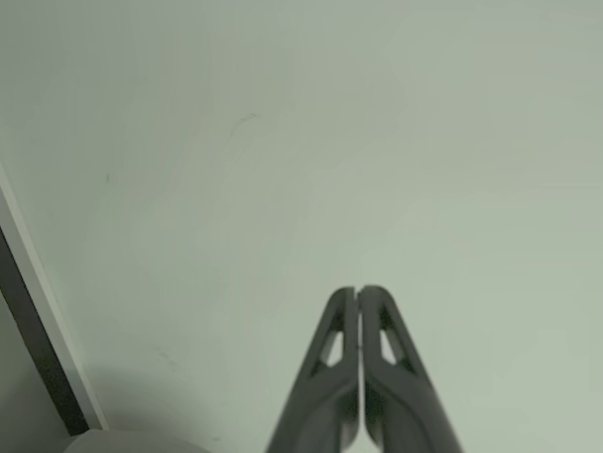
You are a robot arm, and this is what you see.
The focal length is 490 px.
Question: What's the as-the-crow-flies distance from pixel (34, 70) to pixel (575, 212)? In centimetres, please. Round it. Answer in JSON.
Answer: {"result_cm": 64}

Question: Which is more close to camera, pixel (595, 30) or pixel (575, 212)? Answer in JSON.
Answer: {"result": "pixel (595, 30)"}

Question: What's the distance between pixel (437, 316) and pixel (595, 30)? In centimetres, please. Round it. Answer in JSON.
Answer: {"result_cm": 39}

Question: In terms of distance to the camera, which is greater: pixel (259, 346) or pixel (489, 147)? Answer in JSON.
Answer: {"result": "pixel (259, 346)"}

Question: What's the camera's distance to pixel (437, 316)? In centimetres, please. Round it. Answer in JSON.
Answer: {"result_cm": 66}

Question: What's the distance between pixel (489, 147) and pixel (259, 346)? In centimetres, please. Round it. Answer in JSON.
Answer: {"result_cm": 43}

